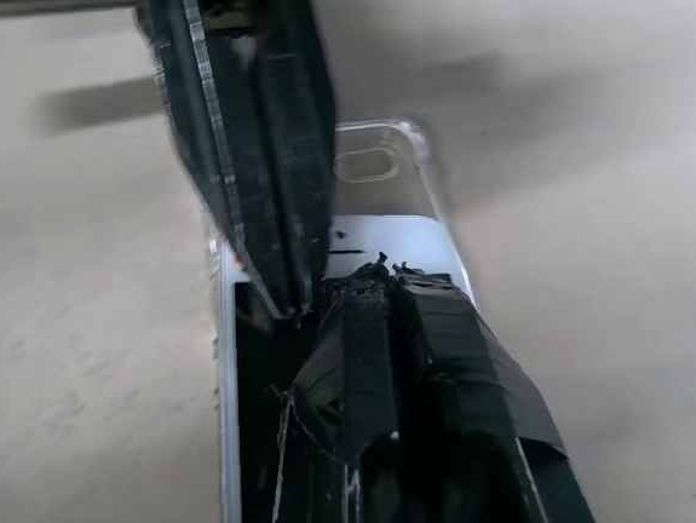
camera range to the point at (585, 119) - 14.1 cm.
camera range to the point at (472, 32) - 14.7 cm.
camera range to the point at (577, 323) - 11.8 cm.
camera range to the point at (519, 99) - 14.1 cm.
camera range to the point at (178, 59) - 8.3 cm.
camera range to the point at (118, 325) - 10.5 cm.
